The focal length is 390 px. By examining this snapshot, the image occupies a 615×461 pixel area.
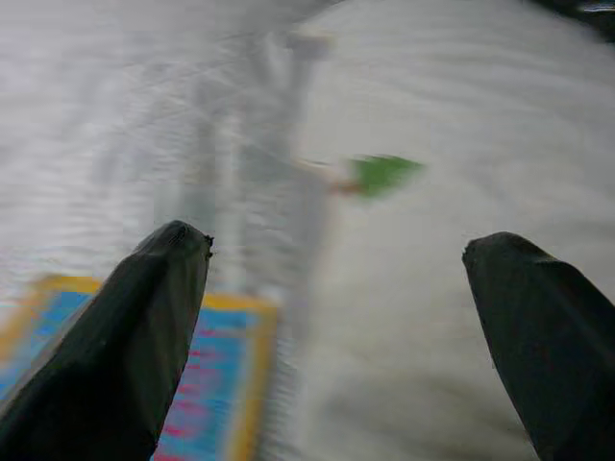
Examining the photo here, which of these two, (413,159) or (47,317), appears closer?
(413,159)

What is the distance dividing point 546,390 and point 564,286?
0.063ft

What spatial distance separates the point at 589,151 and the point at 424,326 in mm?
131

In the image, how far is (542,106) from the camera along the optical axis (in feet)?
0.780

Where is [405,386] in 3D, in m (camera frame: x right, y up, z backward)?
(0.048, -0.080, -0.196)

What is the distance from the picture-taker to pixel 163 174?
16.83 inches

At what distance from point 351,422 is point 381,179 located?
0.459ft

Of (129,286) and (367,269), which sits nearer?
(129,286)

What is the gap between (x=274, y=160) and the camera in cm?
46.5

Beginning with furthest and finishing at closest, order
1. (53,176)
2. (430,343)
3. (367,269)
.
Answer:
(53,176) > (367,269) > (430,343)

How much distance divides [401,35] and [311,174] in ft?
0.495

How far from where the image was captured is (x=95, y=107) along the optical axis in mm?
525

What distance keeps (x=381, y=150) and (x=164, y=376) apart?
211 millimetres

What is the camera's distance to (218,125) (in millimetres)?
511

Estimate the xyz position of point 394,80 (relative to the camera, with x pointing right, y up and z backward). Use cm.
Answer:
(6.3, 11.0, -29.4)

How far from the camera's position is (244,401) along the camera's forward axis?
25.3cm

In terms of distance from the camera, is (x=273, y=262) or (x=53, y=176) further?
(x=53, y=176)

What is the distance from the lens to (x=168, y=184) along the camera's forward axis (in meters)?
0.414

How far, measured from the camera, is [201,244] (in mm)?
94

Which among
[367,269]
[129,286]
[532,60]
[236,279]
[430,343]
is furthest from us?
[236,279]

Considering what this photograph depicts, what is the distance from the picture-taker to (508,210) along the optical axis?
20.0 cm

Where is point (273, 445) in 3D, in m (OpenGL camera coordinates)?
(-0.022, -0.134, -0.240)
